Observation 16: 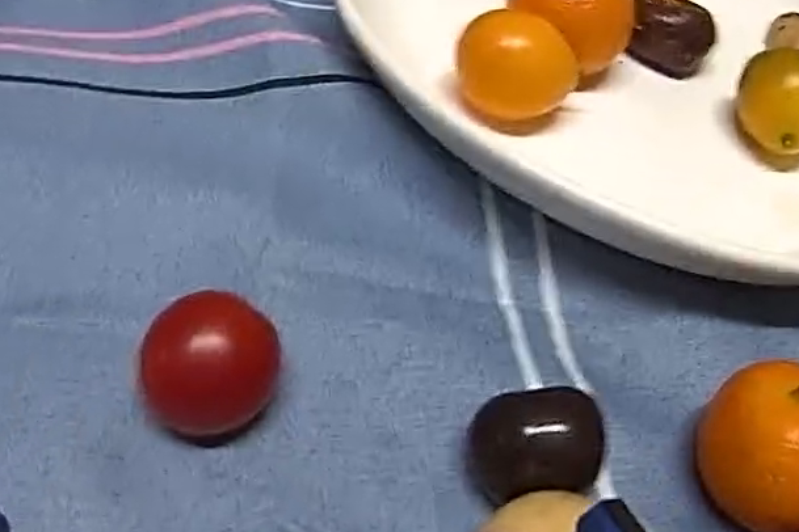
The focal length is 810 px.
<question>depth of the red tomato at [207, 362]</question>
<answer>Approximately 0.171 m.</answer>
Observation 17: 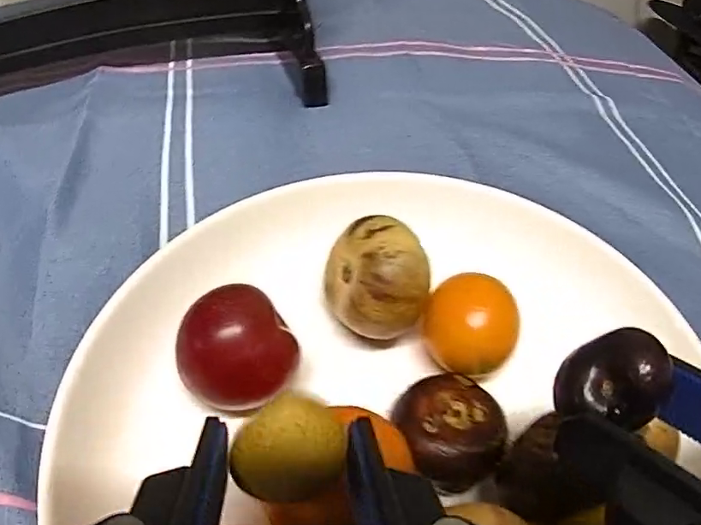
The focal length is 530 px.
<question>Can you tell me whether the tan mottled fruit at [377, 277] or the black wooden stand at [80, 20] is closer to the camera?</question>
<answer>The tan mottled fruit is closer.</answer>
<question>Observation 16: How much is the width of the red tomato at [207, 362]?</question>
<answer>0.032 m or so.</answer>
